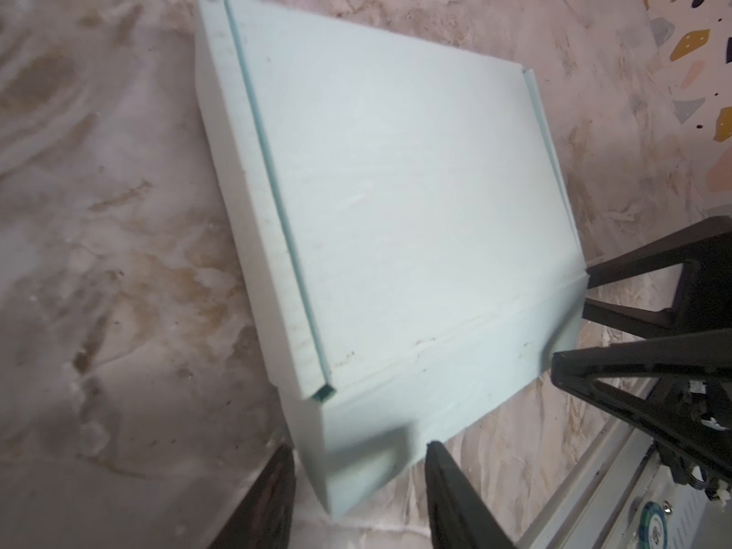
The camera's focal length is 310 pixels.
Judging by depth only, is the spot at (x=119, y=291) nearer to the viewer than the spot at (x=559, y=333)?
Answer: Yes.
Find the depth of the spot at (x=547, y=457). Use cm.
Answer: 18.3 centimetres.
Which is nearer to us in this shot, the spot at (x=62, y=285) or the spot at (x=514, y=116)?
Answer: The spot at (x=62, y=285).
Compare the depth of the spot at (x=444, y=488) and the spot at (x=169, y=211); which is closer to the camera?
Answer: The spot at (x=444, y=488).
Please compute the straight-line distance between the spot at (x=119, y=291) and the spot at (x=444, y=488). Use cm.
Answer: 10.6 centimetres.
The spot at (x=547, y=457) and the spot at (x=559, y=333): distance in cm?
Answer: 8.3 centimetres.
